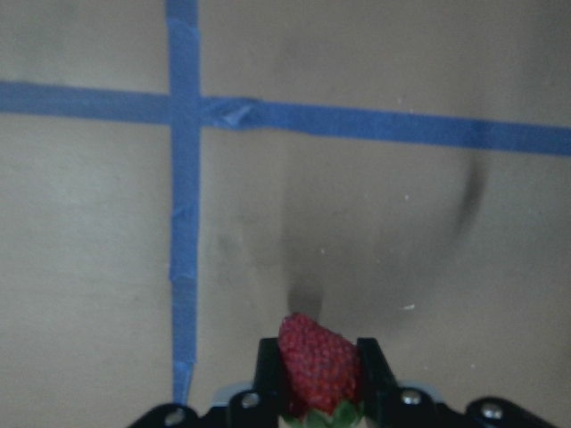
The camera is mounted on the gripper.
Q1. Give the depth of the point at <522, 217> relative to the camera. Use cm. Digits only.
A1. 15.6

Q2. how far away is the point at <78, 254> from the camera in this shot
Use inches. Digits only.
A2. 6.1

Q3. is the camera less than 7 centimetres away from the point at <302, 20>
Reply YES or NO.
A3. NO

